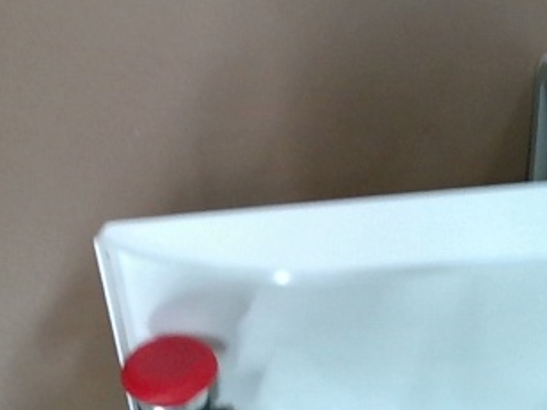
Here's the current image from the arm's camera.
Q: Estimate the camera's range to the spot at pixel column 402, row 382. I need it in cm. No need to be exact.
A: approximately 28 cm
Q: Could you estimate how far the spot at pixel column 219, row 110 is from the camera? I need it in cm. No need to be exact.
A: approximately 40 cm
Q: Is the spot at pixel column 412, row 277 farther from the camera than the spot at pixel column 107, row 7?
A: no
